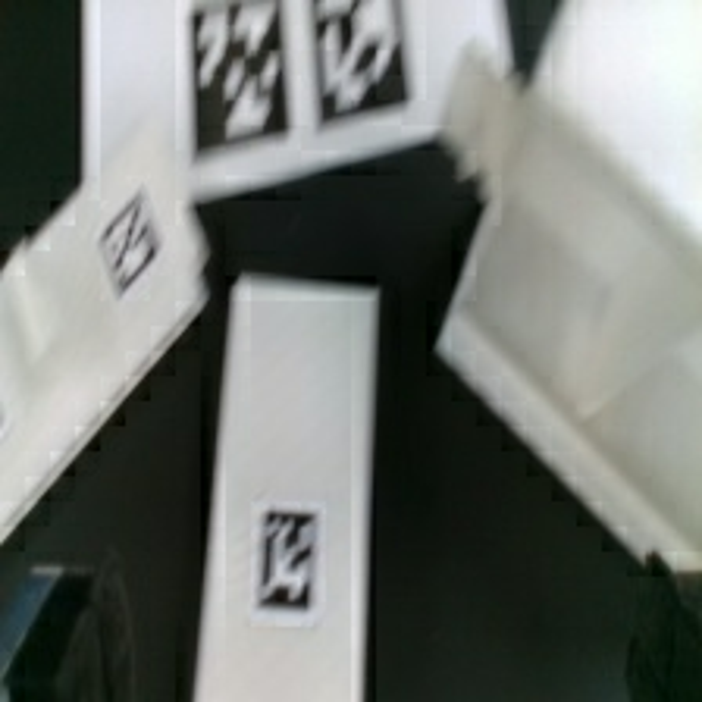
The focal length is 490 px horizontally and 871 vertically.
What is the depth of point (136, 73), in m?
0.254
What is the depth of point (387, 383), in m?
0.229
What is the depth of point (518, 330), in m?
0.236
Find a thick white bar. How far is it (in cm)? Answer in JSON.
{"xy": [296, 421], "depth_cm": 19.4}
